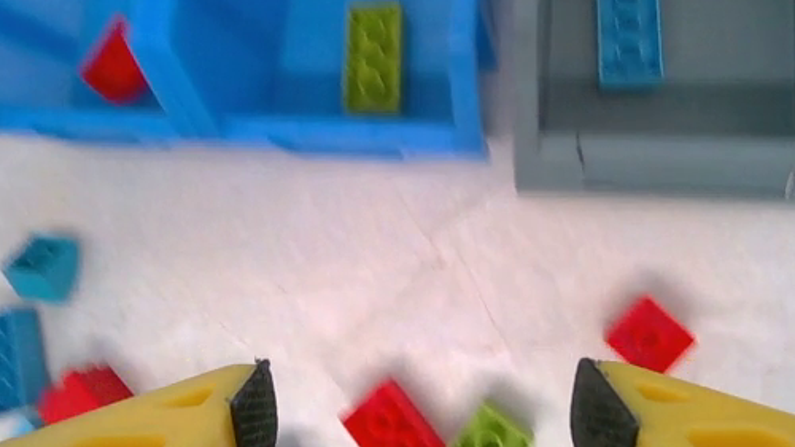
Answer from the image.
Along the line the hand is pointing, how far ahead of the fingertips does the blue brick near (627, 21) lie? 26.2 centimeters
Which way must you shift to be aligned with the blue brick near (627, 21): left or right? Right
